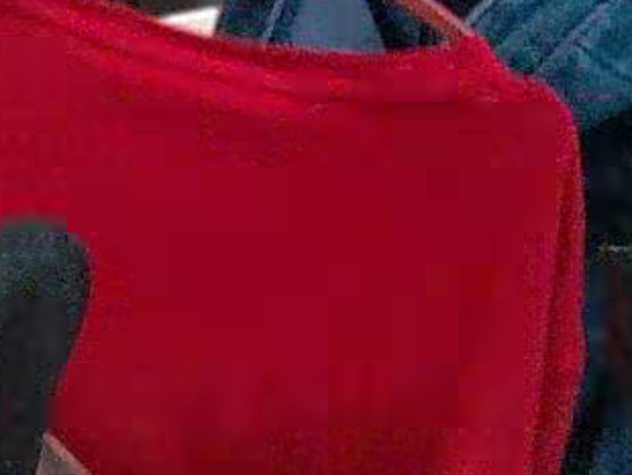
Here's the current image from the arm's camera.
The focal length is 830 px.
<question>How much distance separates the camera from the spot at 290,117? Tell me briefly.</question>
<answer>Close to 266 millimetres.</answer>
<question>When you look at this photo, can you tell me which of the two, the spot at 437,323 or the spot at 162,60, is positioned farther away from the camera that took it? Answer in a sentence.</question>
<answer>The spot at 437,323 sits farther back.</answer>
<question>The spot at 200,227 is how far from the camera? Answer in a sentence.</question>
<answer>It's about 298 millimetres away.</answer>
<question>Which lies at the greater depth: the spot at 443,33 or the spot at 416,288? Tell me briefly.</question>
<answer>Looks like the spot at 416,288.</answer>
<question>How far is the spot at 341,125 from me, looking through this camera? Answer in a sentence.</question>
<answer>I'd say 267 millimetres.</answer>
